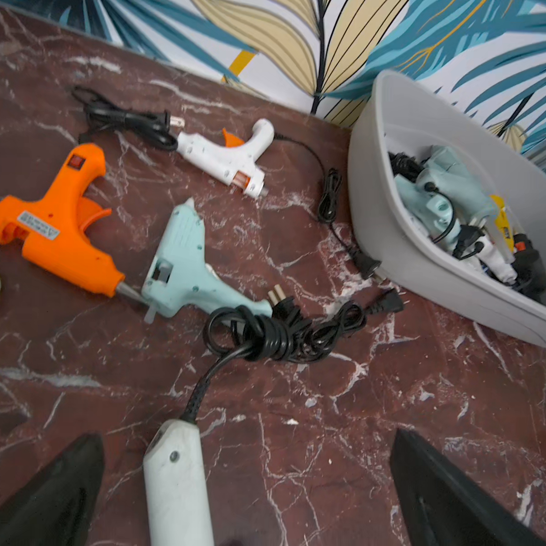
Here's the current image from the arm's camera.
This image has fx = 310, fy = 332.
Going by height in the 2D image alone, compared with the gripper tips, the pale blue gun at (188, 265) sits higher.
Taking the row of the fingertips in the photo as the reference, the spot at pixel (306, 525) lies below it.
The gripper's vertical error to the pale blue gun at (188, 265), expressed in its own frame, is 26 millimetres down.
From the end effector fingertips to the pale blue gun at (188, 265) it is 184 millimetres.
